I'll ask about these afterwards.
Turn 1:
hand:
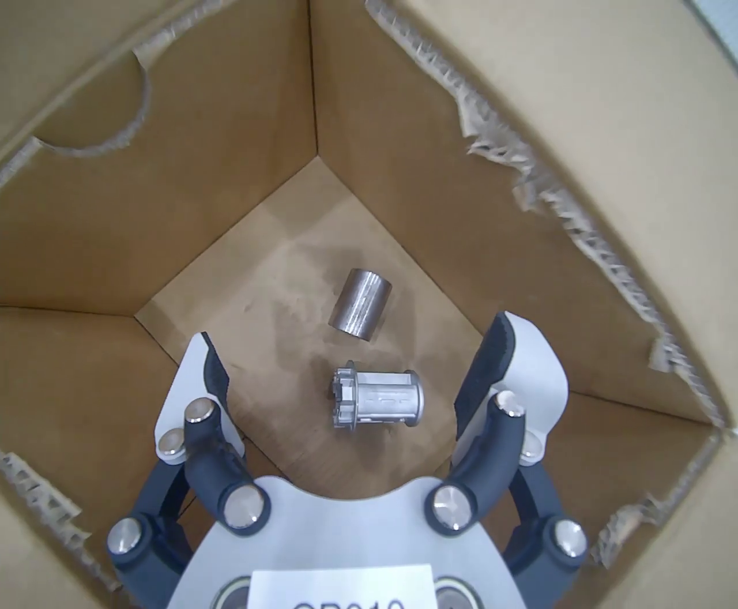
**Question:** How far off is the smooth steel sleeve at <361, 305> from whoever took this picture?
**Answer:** Approx. 219 mm.

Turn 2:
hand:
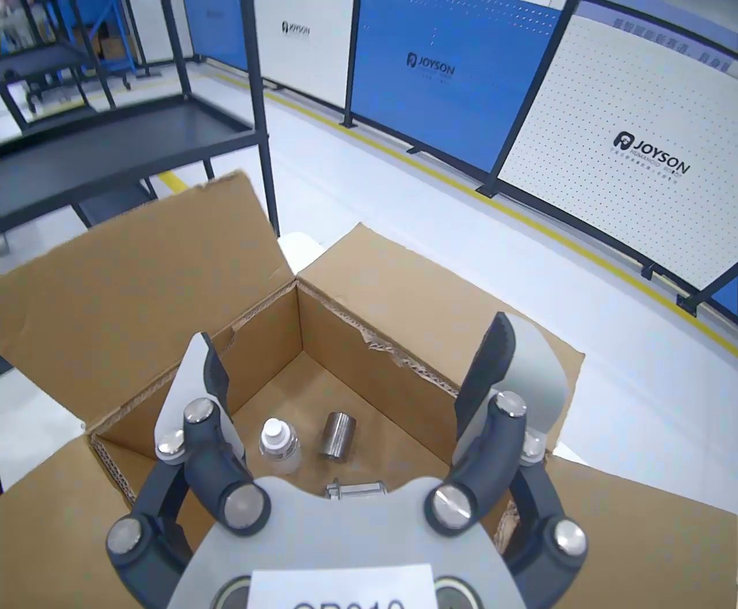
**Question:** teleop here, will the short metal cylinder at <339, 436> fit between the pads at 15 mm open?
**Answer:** No.

